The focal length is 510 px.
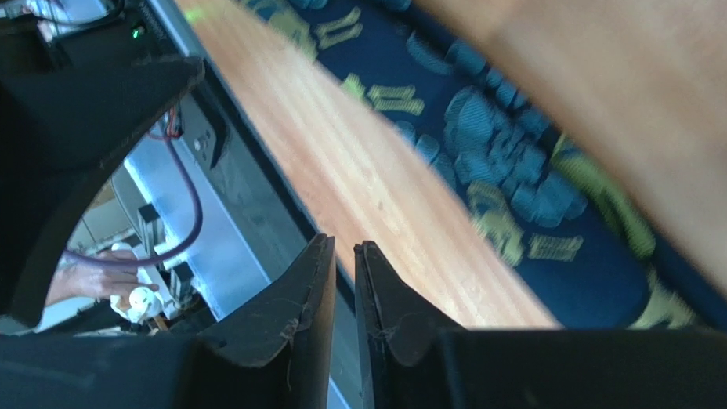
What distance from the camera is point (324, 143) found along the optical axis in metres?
0.25

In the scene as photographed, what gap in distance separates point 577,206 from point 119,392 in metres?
0.13

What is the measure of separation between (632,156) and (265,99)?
20.3 cm

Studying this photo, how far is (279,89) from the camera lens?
26.2cm

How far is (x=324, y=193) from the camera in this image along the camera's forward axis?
0.914ft

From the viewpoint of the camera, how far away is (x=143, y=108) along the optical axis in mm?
198

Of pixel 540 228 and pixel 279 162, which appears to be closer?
pixel 540 228

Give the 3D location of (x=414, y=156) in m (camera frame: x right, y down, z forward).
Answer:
(0.019, -0.019, 0.196)

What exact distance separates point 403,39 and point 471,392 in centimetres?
13.8

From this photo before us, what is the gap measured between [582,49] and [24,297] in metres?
0.19

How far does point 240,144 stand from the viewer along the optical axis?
34.5cm

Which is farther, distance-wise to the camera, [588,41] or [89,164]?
[89,164]

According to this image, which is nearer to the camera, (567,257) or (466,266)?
(567,257)

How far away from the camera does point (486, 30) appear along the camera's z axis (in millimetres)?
140

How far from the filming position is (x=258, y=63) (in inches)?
10.43

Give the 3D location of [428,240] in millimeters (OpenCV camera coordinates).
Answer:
(27, 15, 217)

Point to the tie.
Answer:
(462, 128)

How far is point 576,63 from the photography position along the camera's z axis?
0.12m
